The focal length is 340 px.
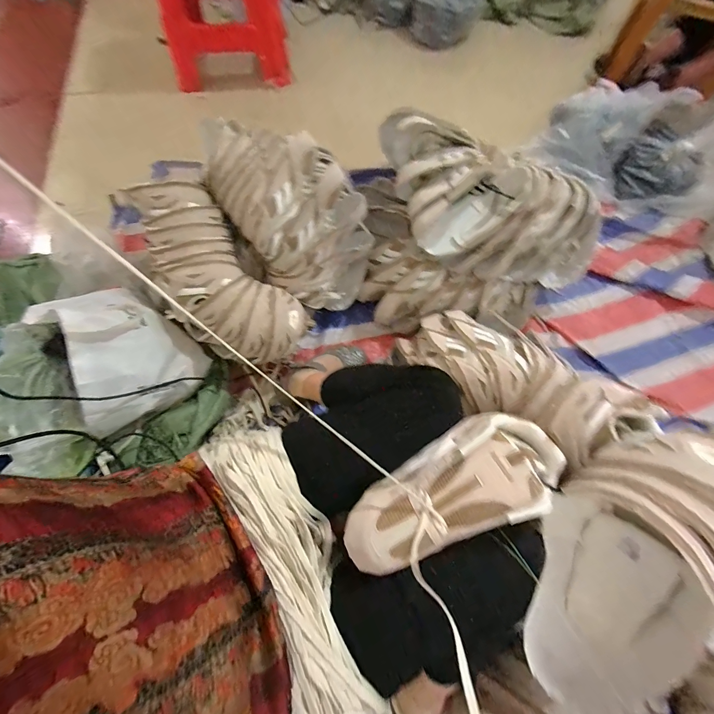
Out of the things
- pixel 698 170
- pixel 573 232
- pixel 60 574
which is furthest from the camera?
pixel 698 170

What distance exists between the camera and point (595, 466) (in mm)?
404

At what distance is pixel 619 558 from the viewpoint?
395 millimetres

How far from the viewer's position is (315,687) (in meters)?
0.306

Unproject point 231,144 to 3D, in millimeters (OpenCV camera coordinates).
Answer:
(-246, -416, 671)

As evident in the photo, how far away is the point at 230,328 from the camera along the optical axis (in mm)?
652

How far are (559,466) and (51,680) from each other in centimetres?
44.2

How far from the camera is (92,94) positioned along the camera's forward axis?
1.168 metres

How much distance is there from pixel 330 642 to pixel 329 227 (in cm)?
63.4

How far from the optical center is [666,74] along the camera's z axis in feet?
3.644

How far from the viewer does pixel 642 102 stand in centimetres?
100.1

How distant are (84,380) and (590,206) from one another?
986 millimetres

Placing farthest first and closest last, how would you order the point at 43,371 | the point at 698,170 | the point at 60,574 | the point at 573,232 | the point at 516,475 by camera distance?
the point at 698,170, the point at 573,232, the point at 43,371, the point at 516,475, the point at 60,574

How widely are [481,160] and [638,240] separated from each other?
56.5cm

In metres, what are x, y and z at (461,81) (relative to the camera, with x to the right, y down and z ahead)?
(0.439, -1.155, 1.433)

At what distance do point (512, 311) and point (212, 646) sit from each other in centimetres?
75.3

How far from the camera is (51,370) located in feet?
1.936

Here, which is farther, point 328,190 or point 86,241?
point 86,241

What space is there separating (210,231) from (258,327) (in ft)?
0.715

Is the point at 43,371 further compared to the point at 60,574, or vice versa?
the point at 43,371

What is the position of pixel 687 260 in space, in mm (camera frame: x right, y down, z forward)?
(881, -257, 910)

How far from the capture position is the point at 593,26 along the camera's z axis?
53.54 inches

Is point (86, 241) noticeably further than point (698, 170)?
No
